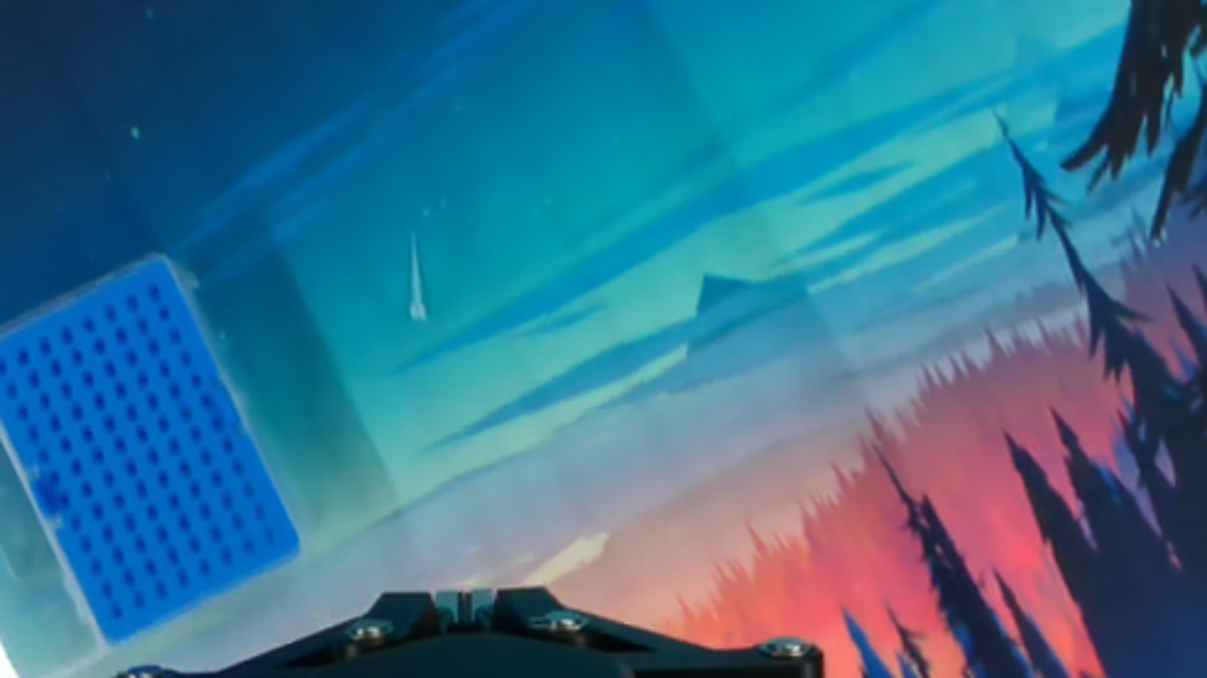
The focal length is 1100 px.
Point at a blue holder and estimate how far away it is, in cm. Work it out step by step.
Location: (101, 383)
Opposite edges: (63, 299), (208, 599)
Size in pixels = sqrt((208 - 63)**2 + (599 - 299)**2) = 333 px
True size ~ 12.4 cm
Distance from the camera = focal length * true size / size in pixels = 1100 * 12.4 / 333 = 41.0 cm
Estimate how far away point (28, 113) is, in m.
0.449
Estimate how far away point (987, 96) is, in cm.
44.3
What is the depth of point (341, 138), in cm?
44.8
